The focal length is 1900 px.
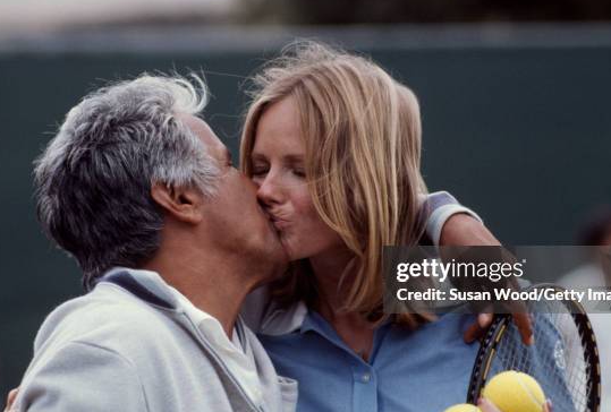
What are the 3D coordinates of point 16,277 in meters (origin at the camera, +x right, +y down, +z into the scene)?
(-1.90, 0.47, 12.49)

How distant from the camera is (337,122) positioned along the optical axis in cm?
453

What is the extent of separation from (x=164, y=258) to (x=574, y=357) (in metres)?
1.07

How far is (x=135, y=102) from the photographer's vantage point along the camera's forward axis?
4.48 meters

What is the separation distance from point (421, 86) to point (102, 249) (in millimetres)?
9024

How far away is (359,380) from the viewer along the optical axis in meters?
4.49

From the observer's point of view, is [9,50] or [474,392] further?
[9,50]

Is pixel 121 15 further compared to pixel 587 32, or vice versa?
pixel 121 15

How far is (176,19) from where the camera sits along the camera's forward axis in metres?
29.1

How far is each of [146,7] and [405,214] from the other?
885 inches

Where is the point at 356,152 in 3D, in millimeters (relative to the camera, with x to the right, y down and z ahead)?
(121, -128, 4522)

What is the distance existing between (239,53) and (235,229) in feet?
27.8

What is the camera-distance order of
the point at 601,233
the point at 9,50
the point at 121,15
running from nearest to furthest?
1. the point at 601,233
2. the point at 9,50
3. the point at 121,15

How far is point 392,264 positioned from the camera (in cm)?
456

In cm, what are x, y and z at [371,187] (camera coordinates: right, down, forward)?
(16, -4, 451)

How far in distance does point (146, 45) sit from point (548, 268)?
8198mm

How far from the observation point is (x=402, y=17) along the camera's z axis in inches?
1000

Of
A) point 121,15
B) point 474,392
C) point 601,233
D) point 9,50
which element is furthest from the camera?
point 121,15

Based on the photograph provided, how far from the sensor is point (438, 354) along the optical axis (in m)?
4.55

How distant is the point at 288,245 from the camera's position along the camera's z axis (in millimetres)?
4563

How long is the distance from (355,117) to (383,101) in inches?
4.9

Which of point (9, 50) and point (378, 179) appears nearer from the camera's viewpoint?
point (378, 179)

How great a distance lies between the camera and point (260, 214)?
456 centimetres
